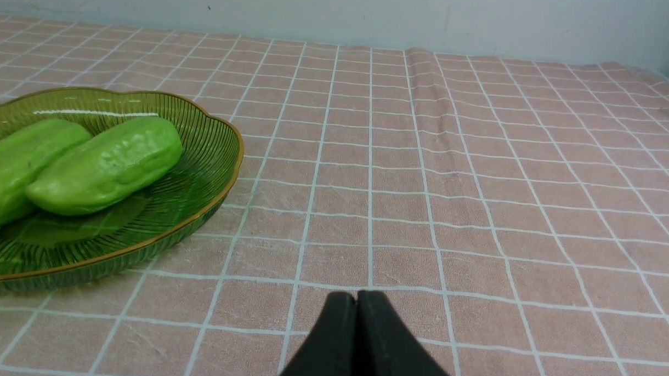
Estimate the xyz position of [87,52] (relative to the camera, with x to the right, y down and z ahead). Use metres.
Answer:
(-0.308, -0.169, 0.632)

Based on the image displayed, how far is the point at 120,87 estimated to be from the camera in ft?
1.811

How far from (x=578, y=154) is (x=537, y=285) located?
0.219 m

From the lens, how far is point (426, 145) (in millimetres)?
496

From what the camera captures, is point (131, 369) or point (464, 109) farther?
point (464, 109)

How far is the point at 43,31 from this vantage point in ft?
2.258

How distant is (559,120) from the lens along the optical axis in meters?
0.568

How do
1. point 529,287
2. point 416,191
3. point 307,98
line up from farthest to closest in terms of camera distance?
point 307,98 > point 416,191 > point 529,287

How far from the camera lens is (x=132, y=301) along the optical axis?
0.987 feet

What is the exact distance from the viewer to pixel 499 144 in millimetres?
508

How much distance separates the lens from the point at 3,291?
11.71 inches

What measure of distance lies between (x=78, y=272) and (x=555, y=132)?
0.478 meters

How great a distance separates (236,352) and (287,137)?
25.4 centimetres

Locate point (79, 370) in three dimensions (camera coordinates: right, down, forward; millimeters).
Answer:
(-131, 94, 256)

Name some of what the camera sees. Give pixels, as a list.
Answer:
- green plate (220,180)

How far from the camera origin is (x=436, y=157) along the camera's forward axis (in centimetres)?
47.6

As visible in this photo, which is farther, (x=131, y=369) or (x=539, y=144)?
(x=539, y=144)

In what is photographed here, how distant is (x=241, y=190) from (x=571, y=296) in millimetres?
257
